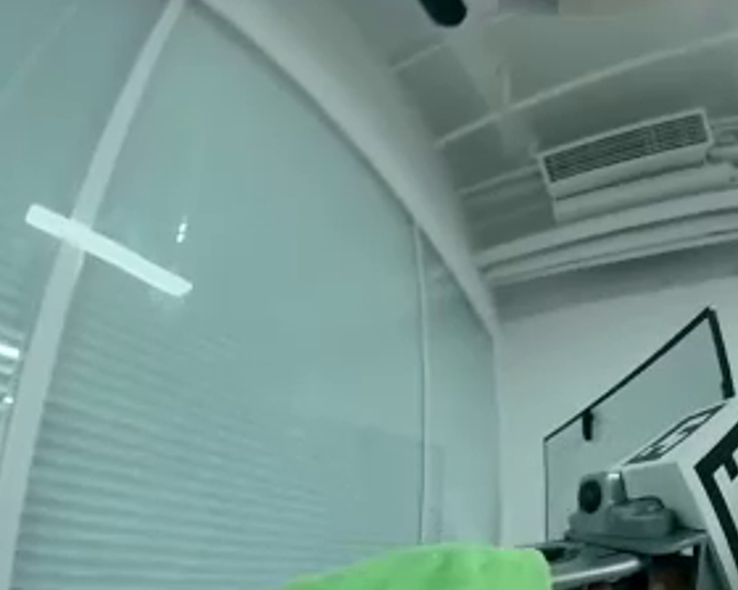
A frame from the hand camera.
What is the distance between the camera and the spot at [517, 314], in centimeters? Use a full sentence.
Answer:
From the lens, the spot at [517, 314] is about 286 cm away.
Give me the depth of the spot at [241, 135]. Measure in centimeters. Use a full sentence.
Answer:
The camera sees the spot at [241, 135] at a depth of 89 cm.
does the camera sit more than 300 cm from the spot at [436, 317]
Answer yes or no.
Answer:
no
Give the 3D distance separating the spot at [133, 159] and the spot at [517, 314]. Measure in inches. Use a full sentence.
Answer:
A string stretched from the spot at [133, 159] to the spot at [517, 314] would measure 105 in.
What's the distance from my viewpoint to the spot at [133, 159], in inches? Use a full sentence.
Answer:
The spot at [133, 159] is at a depth of 24 in.
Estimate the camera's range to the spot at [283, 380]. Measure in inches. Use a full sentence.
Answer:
The spot at [283, 380] is at a depth of 29 in.
